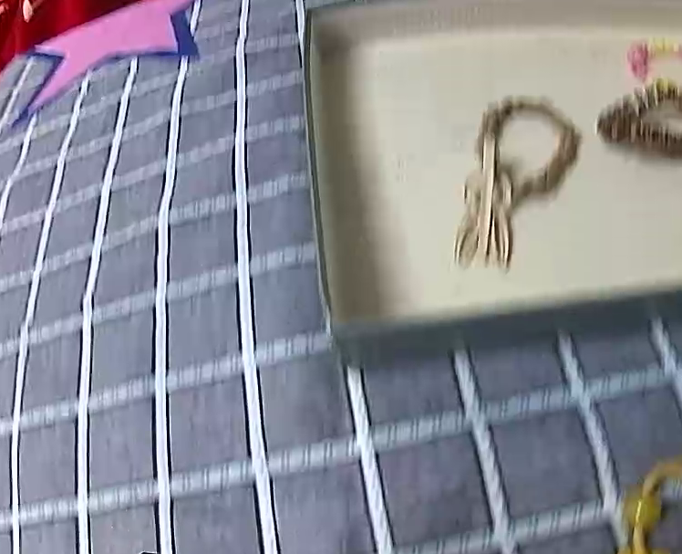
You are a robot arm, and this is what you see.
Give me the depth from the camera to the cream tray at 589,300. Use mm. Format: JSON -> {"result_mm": 168}
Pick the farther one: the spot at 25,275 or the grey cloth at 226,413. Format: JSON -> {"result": "spot at 25,275"}
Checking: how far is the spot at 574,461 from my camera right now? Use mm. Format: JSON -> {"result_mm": 169}
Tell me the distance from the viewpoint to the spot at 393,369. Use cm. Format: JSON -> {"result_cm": 20.0}
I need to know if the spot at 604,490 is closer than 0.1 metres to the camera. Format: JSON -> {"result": false}
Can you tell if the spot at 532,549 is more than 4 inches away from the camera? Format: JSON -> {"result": true}
